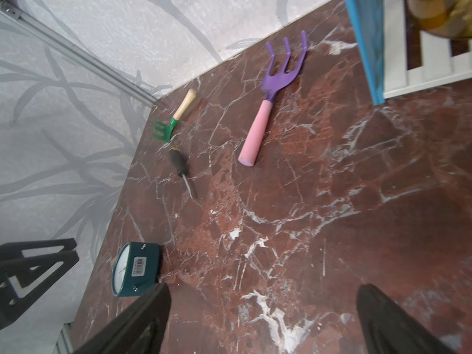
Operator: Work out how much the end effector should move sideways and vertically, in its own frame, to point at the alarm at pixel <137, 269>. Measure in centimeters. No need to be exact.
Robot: 22 to the left; 20 down
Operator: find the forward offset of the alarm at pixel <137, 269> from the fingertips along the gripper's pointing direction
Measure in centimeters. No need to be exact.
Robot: 18
